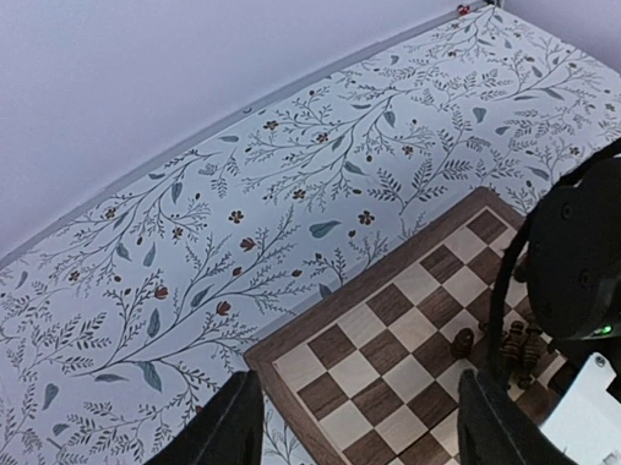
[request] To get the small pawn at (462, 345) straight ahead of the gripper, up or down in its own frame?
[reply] down
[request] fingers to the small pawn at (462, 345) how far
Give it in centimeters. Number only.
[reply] 23.3
